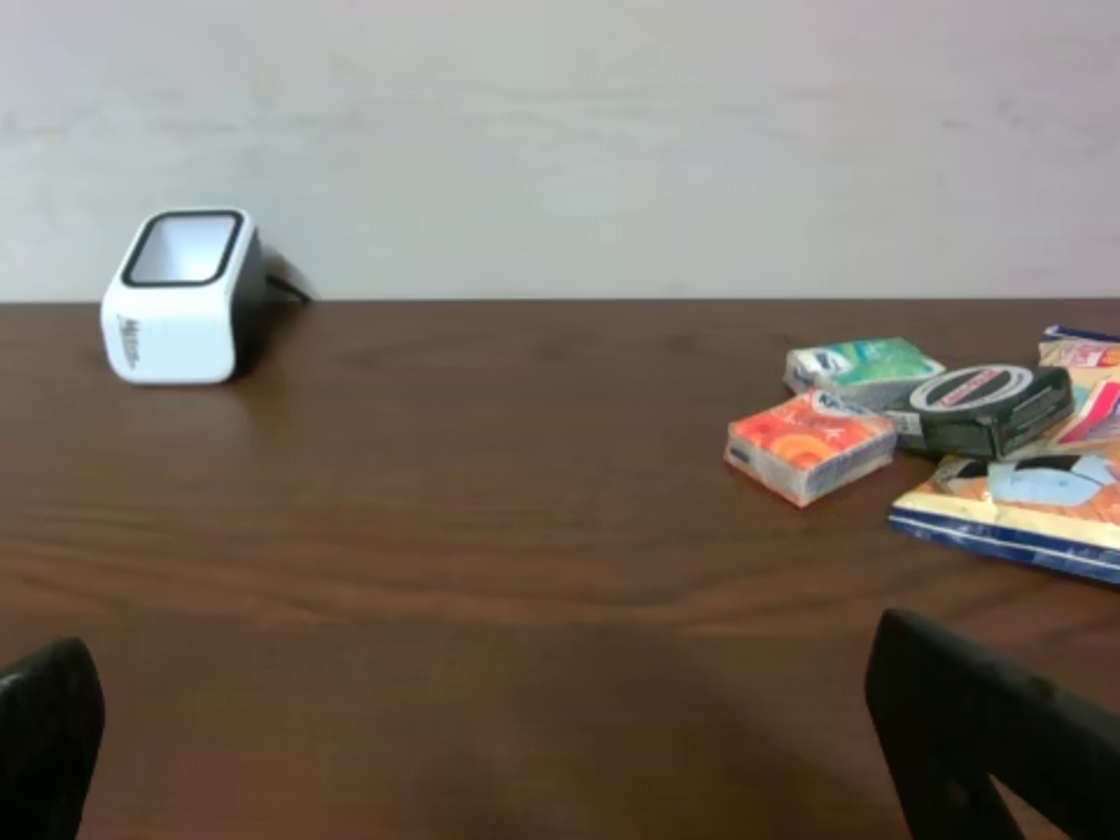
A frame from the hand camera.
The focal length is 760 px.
(1) In this frame rotated by 180 degrees, is the orange Kleenex tissue pack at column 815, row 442 to the right or left of the white barcode scanner?
Solution: left
(2) Would pulling the white barcode scanner toward the orange Kleenex tissue pack mean dragging it to the right in the image?
Solution: yes
(3) In pixel coordinates with the origin at the top-left and y increasing downward, which has the larger y value: the white barcode scanner or the orange Kleenex tissue pack?
Solution: the orange Kleenex tissue pack
(4) Working up from the photo's lower edge, would the orange Kleenex tissue pack be met later than the white barcode scanner?
Solution: no
